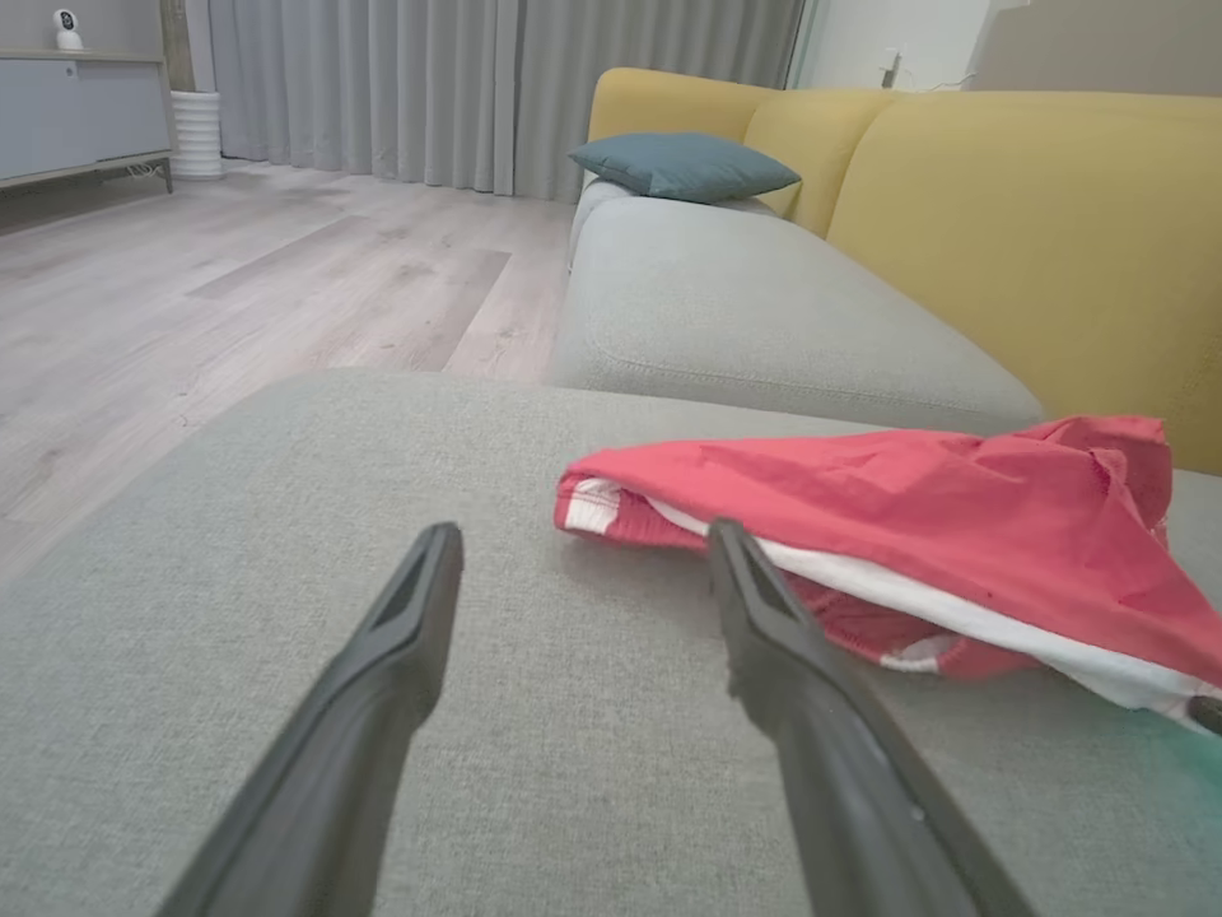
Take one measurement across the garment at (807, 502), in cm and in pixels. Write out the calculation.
Real size ≈ 25.7 cm
Opposite edges: (582, 459), (1187, 576)
Size in the image = √((1187 − 582)² + (576 − 459)²) = 616 px
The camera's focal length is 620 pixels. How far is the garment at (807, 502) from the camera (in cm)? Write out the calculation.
Distance from the camera = focal length × real size ÷ size in the image = 620 × 25.7 ÷ 616 = 25.9 cm
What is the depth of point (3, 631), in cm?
24.4
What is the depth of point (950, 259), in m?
1.002
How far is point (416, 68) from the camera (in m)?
3.257
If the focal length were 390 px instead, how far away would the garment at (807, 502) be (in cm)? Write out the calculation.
Distance from the camera = focal length × real size ÷ size in the image = 390 × 25.7 ÷ 616 = 16.3 cm
